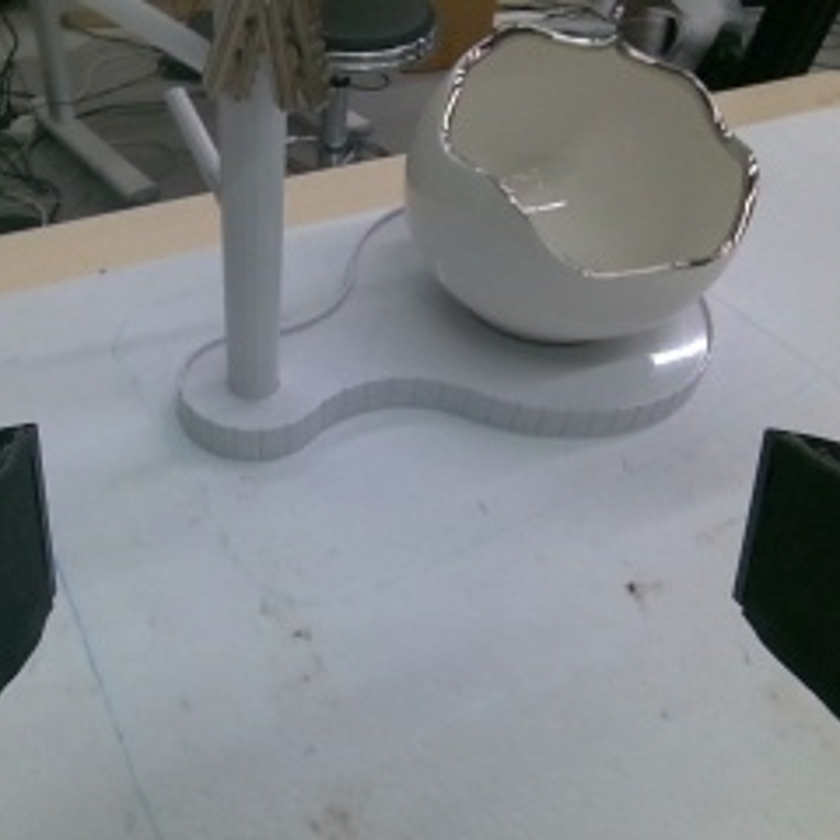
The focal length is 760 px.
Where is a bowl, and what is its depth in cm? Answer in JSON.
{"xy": [579, 162], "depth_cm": 34.9}
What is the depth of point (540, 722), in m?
0.224
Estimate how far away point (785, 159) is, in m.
0.501
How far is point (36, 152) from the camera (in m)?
1.778
